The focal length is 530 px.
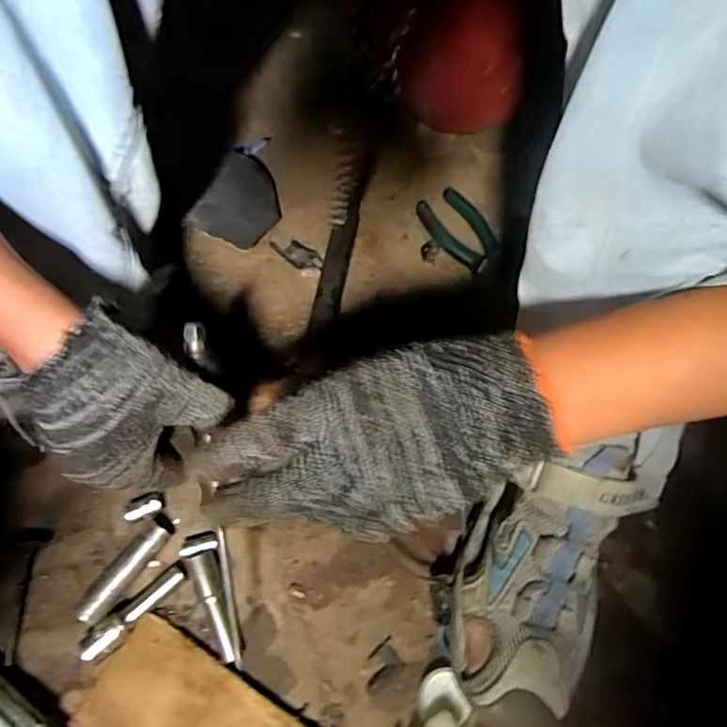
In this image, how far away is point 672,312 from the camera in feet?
0.694

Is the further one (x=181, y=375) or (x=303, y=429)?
(x=181, y=375)

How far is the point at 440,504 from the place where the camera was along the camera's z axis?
0.809ft

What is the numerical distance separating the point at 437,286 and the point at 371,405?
12.97 inches

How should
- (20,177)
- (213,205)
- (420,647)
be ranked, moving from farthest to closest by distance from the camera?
(213,205) → (420,647) → (20,177)

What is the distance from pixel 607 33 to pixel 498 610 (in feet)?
1.028

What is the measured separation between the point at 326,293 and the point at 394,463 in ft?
0.936

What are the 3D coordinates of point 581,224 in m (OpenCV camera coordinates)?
(0.097, -0.062, 0.235)

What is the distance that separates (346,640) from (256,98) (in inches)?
23.22

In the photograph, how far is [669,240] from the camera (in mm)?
218

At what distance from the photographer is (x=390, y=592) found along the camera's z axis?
0.403 m

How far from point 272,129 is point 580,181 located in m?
0.498

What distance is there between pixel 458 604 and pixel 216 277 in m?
0.369

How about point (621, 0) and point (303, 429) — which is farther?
point (303, 429)

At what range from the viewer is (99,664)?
370mm

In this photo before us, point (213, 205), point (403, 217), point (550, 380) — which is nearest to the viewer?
point (550, 380)

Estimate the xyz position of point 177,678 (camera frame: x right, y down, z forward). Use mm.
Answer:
(-127, 216, 362)

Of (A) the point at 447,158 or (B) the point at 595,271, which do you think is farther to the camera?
(A) the point at 447,158

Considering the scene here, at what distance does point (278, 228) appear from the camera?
565mm

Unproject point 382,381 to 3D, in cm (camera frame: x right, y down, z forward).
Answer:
(0.9, 0.8, 23.9)

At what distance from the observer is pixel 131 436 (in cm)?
28.6

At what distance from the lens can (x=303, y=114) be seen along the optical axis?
0.646m

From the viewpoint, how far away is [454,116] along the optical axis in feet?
1.847
